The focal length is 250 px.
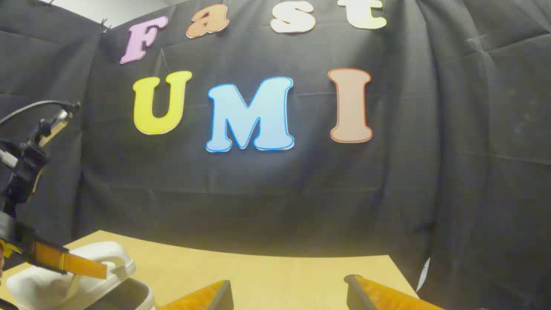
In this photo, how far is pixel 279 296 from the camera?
46.2 centimetres

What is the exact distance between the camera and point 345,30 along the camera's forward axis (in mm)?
795

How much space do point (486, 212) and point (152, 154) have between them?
1.233 m

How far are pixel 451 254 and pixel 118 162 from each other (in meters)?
1.429

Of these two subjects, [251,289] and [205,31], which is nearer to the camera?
[251,289]

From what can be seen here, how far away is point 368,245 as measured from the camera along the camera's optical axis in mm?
756

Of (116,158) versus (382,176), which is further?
(116,158)

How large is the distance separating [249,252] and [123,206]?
658 millimetres

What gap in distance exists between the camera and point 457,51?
555mm

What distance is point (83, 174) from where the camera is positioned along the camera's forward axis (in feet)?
2.932

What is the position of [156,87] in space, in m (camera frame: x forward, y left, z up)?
(0.942, 0.537, 0.356)

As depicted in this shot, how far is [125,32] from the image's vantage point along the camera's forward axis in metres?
0.982

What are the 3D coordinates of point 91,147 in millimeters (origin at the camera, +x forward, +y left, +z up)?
(954, 955, 70)

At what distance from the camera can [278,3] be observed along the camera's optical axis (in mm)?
854

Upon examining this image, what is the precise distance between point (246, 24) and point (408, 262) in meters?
1.285

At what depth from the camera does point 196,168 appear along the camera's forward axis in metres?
0.881

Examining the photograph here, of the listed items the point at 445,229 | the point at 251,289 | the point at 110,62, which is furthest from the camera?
the point at 110,62

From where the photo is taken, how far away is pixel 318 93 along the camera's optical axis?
809 millimetres

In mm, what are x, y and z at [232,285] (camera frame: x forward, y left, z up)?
(508, 113, -368)

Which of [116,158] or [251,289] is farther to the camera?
[116,158]

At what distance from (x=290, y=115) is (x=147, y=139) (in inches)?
24.45

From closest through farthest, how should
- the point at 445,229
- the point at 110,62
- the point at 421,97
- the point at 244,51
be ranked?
1. the point at 445,229
2. the point at 421,97
3. the point at 244,51
4. the point at 110,62

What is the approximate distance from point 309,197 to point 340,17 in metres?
0.830
